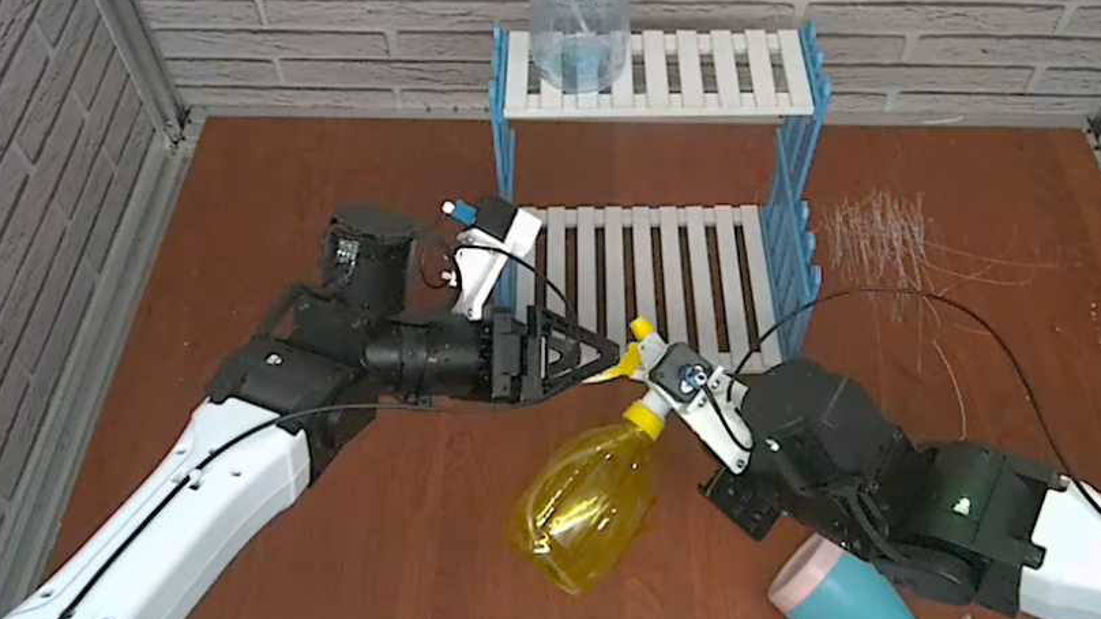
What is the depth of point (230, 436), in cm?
53.5
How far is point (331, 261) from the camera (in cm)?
60.7
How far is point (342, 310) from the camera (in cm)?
61.3
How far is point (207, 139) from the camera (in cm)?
121.6
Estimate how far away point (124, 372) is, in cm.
101.0
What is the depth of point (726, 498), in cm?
66.5
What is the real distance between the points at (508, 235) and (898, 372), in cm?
50.0
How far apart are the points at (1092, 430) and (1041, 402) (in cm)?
5.1
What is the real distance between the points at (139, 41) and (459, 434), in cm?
60.7
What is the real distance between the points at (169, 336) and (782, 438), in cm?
72.9
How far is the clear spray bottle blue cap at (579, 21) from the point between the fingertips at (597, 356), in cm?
31.8
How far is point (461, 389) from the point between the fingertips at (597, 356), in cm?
11.3
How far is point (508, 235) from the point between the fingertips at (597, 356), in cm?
11.5
